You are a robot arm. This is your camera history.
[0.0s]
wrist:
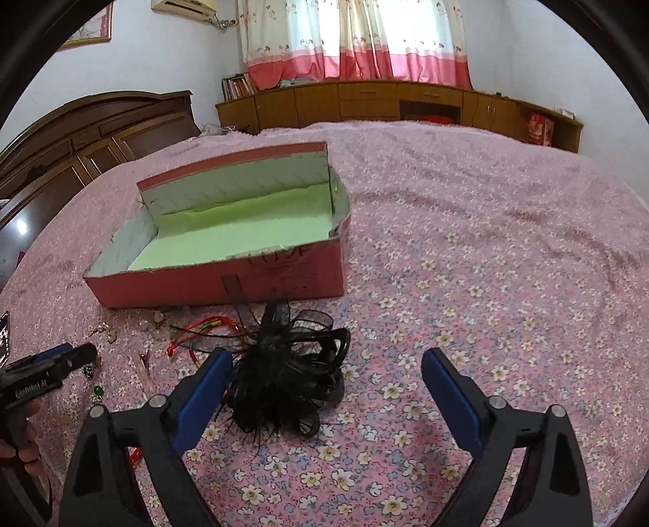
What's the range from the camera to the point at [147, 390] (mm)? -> Close to 138 mm.
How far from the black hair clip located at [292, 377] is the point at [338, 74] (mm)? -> That's roughly 2595 mm.
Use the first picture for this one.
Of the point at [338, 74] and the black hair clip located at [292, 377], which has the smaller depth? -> Pretty sure it's the black hair clip located at [292, 377].
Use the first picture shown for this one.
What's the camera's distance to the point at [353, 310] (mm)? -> Its depth is about 177 mm.
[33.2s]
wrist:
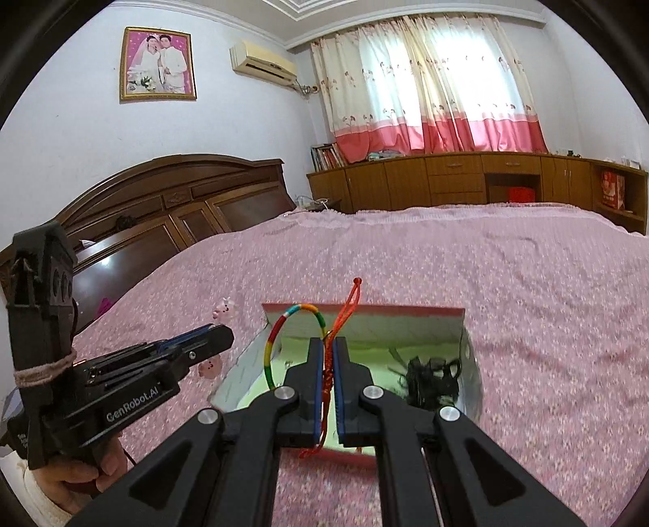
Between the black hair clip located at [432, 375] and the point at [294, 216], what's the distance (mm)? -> They're about 1219 mm apart.
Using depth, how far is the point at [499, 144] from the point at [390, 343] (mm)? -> Roughly 2442 mm in a straight line.
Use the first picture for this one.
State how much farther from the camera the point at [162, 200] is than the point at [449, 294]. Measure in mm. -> About 125 mm.
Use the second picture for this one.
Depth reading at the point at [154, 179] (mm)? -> Its depth is about 962 mm.
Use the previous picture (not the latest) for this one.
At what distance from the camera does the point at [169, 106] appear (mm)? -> The depth is 1148 mm.
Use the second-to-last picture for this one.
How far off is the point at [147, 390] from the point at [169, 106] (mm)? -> Somewhere around 1895 mm.
